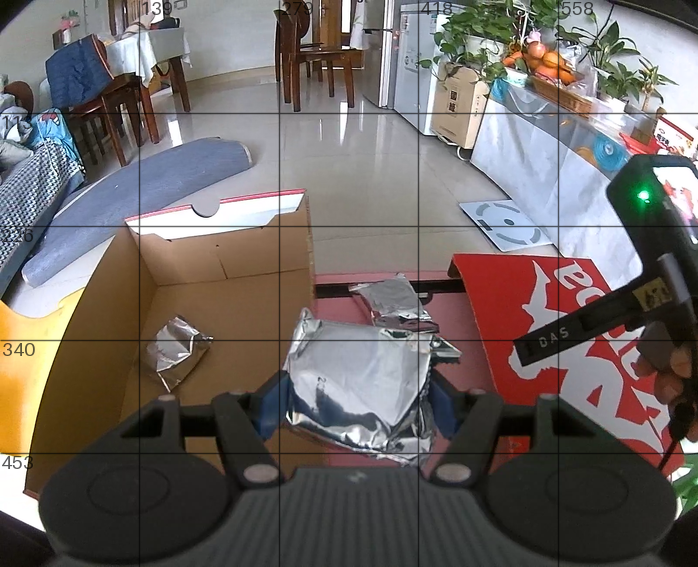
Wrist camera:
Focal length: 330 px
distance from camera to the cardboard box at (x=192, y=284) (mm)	402
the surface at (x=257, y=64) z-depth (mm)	2933
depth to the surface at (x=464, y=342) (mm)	355
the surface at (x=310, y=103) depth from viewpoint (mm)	1973
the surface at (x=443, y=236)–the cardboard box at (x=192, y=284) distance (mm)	732
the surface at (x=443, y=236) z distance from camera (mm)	929
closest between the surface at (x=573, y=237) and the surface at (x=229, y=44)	surface at (x=573, y=237)
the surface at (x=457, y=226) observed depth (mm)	966
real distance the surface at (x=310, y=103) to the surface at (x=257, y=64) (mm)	1861
